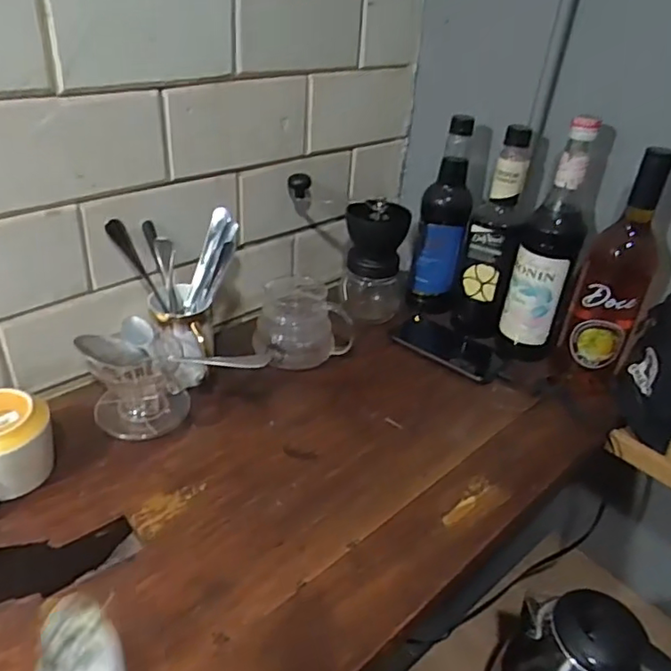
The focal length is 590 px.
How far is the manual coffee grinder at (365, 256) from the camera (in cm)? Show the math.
Opposite edges: (305, 174), (380, 324)
Real size ≈ 23.6 cm
Apparent size = √((380 - 305)² + (324 - 174)²) = 168 px
Distance = focal length · real size / apparent size = 590 · 23.6 / 168 = 82.9 cm
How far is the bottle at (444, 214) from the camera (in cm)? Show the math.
Opposite edges: (467, 114), (425, 311)
Real size ≈ 27.6 cm
Apparent size = √((467 - 425)² + (311 - 114)²) = 201 px
Distance = focal length · real size / apparent size = 590 · 27.6 / 201 = 81.0 cm
